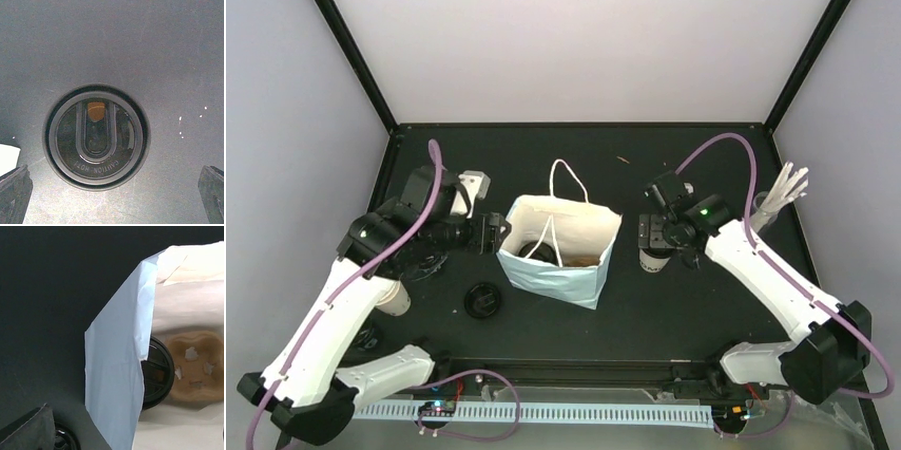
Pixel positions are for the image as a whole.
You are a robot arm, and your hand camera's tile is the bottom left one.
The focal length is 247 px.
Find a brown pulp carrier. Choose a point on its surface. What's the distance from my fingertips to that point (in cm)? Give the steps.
Where the fingertips would meet: at (139, 421), depth ≈ 9.6 cm
Brown pulp carrier: at (200, 366), depth ≈ 40.1 cm
Ahead = object depth - fingertip depth = 40.1 - 9.6 = 30.5 cm
Right of the fingertips ≈ 10.1 cm
Down from the fingertips ≈ 1.5 cm
Distance = sqrt(ahead^2 + right^2 + down^2) = sqrt(30.5^2 + 10.1^2 + 1.5^2) = 32.2 cm
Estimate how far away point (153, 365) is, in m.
0.28
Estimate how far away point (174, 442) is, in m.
0.20
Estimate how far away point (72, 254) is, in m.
0.41
